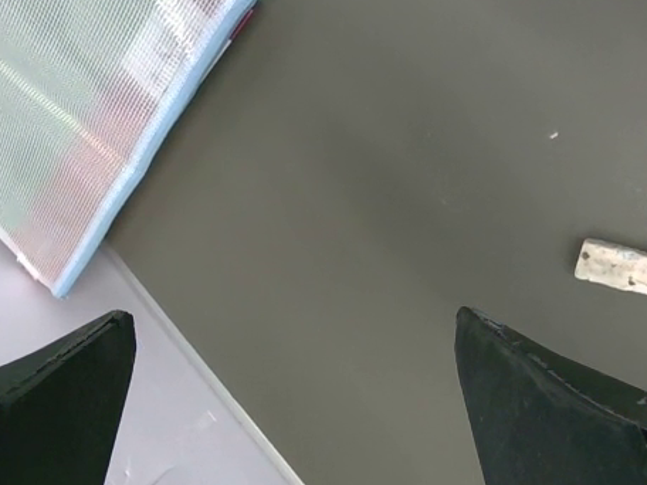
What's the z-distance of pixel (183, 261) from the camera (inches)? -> Approximately 17.5 inches
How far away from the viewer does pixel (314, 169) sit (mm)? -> Approximately 365 millimetres
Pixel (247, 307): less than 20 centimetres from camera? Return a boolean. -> False
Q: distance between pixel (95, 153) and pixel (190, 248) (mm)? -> Approximately 101 millimetres
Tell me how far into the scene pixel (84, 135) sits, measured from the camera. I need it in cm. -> Approximately 40.0 centimetres
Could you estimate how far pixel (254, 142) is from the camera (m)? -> Approximately 0.381 metres
